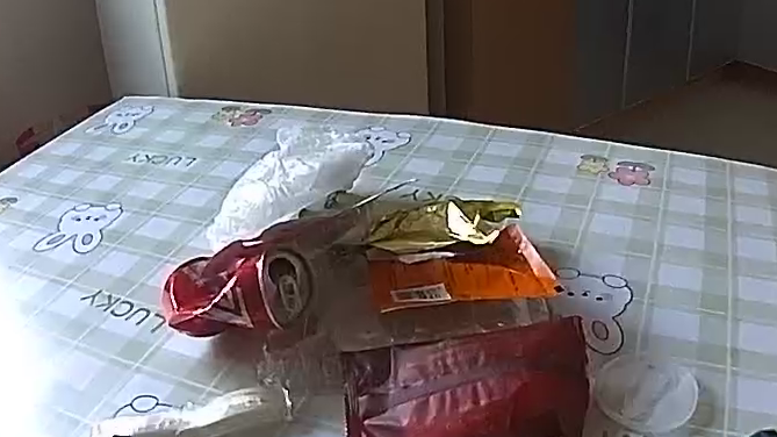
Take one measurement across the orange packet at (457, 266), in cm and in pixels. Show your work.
Physical span ≈ 11.8 cm
Endpoints: (368, 275), (542, 259)
Apparent span = sqrt((542 - 368)^2 + (275 - 259)^2) = 175 px
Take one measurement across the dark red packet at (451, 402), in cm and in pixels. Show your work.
Physical span ≈ 14.4 cm
Endpoints: (346, 420), (587, 380)
Apparent span = sqrt((587 - 346)^2 + (420 - 380)^2) = 244 px
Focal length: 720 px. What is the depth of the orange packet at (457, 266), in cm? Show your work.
Depth = focal length * physical span / apparent span = 720 * 11.8 / 175 = 48.5 cm
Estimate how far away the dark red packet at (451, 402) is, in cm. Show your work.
Depth = focal length * physical span / apparent span = 720 * 14.4 / 244 = 42.5 cm
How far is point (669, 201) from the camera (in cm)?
65.2
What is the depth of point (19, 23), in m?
1.27
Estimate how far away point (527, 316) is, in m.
0.47
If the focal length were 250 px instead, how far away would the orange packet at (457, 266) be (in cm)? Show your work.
Depth = focal length * physical span / apparent span = 250 * 11.8 / 175 = 16.9 cm
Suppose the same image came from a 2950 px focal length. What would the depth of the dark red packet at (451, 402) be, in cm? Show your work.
Depth = focal length * physical span / apparent span = 2950 * 14.4 / 244 = 174.1 cm
